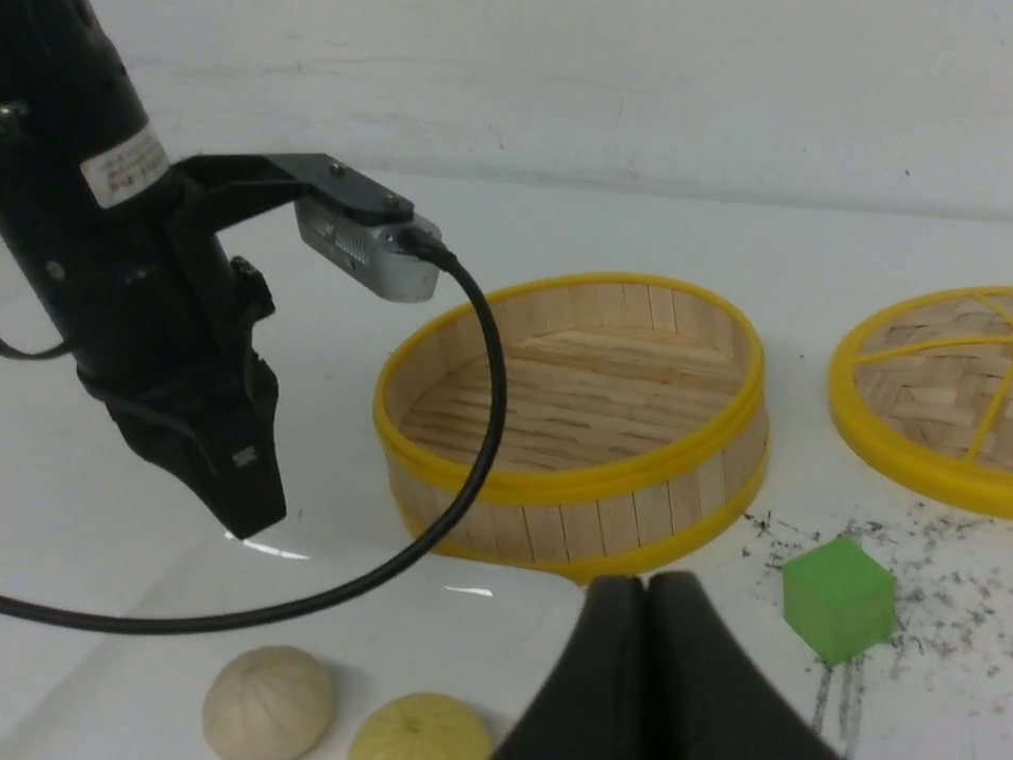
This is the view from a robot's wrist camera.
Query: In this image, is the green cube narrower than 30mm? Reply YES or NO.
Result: NO
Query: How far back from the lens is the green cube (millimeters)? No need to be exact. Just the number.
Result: 408
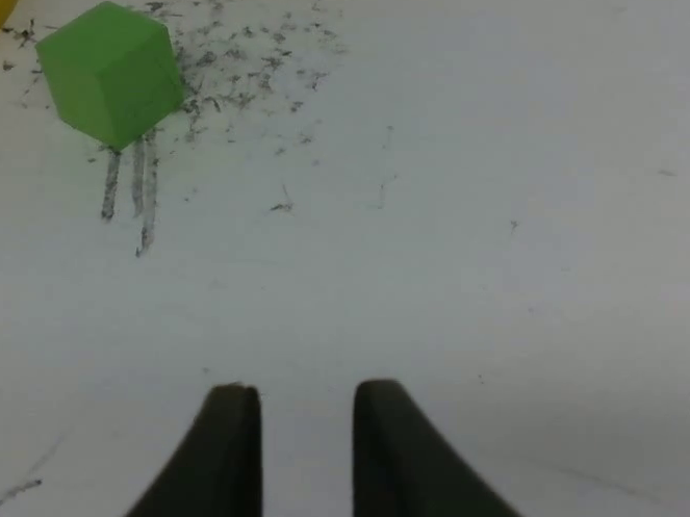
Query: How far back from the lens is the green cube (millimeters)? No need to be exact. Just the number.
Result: 319
